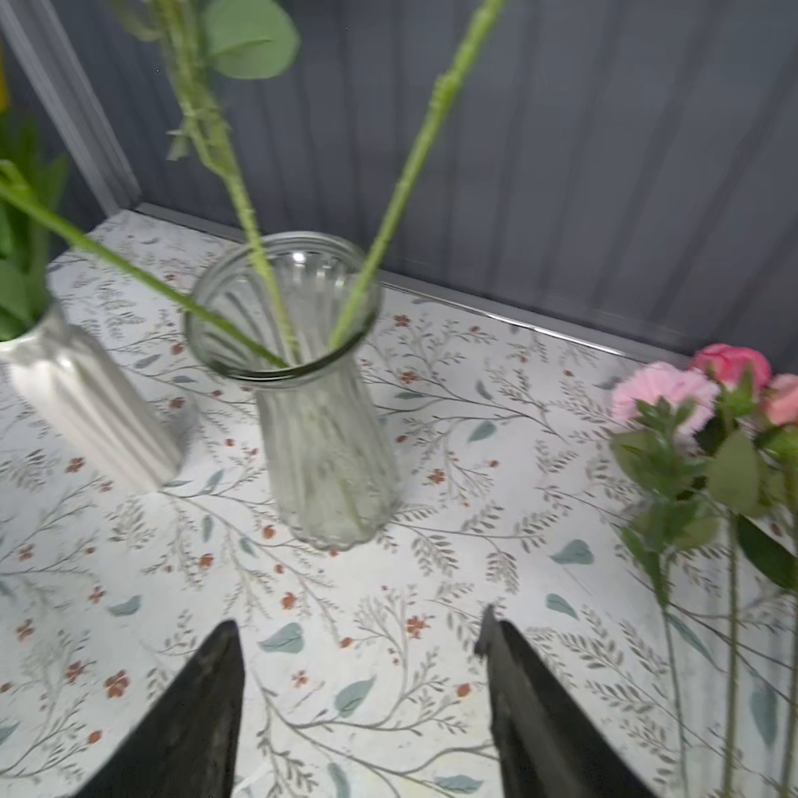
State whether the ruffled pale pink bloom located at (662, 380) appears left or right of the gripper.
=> right
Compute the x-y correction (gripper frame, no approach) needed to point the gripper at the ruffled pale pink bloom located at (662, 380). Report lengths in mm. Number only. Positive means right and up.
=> (239, -69)
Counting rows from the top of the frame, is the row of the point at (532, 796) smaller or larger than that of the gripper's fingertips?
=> larger
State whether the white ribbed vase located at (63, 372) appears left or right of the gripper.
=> left
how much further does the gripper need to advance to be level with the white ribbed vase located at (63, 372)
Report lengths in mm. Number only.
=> 201
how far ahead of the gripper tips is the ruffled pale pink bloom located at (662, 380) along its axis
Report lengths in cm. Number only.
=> 27.3
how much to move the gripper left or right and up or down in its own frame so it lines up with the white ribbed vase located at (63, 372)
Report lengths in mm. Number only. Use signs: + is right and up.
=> (-201, -32)
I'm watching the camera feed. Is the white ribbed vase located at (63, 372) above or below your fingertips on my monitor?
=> above
